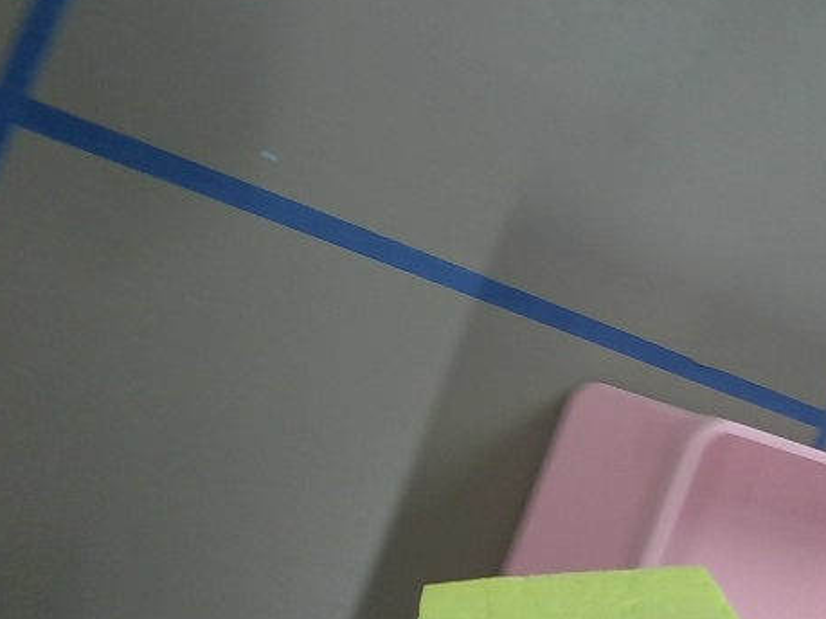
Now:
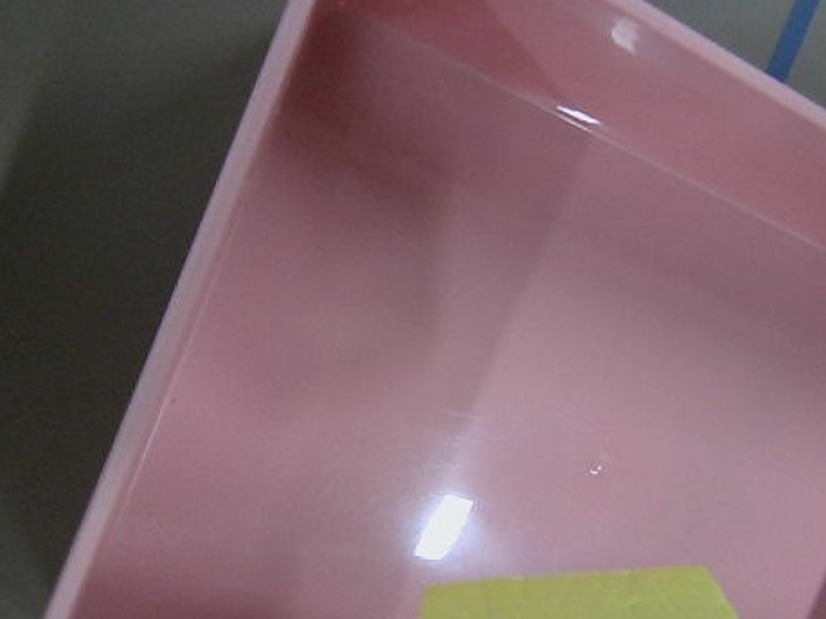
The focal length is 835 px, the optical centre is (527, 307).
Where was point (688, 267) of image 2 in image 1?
[792, 507]
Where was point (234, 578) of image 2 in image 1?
out of view
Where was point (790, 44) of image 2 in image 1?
out of view
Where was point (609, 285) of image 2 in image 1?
[743, 529]
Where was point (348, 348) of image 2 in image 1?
hidden
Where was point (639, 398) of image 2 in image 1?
[762, 600]
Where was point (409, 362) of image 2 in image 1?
hidden
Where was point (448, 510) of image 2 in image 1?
out of view
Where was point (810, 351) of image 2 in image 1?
out of view
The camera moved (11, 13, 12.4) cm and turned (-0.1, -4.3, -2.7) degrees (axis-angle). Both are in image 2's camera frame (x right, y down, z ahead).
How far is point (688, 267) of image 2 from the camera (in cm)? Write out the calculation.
Match in image 1: (792, 507)
Lens distortion: small
Without the rotation = (792, 507) rotated by (0.1, 4.3, 2.7) degrees = (853, 525)
Parallax in y = 525 - 267 = 258 px
Pixels from centre = 525 - 307 = 218 px
Depth = (focal length × move down - pixels from centre × move ahead) / parallax = (835 × 13 - 218 × 12.4) / 258 = (10855 - 2703.2) / 258 = 8151.8 / 258 = 31.6 cm
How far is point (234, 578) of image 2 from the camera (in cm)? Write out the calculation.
Match in image 1: out of view, so can't triangulate
Depth ≈ 27.8 cm
